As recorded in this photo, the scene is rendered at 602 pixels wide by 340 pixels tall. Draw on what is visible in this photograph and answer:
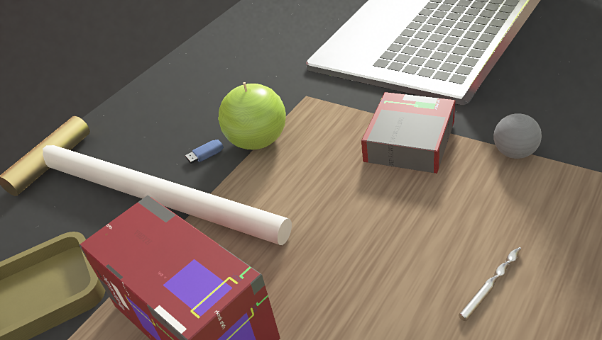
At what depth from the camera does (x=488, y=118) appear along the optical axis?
24.52 inches

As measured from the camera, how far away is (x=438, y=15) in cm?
77.3

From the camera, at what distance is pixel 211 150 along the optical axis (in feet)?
2.074

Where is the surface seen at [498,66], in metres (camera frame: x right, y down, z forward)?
(0.232, -0.121, 0.690)

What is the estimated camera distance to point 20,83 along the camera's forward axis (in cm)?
264.4

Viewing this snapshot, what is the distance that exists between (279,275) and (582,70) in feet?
1.393

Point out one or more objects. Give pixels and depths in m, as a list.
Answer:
- box (409,132): 0.573 m
- plug (204,151): 0.630 m

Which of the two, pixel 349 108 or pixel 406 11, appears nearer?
pixel 349 108

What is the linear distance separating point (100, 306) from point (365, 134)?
0.289m

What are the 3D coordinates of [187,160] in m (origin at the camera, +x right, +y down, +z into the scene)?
(-0.123, -0.010, 0.639)

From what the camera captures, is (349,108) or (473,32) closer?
(349,108)

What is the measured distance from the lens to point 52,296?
51.8cm

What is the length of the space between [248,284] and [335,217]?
165 mm

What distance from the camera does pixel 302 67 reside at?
74.7 centimetres

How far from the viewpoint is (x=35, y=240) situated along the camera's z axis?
57.8 cm

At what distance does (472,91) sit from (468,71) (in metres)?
0.053

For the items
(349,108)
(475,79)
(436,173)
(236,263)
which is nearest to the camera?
(236,263)

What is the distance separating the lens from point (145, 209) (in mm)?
465
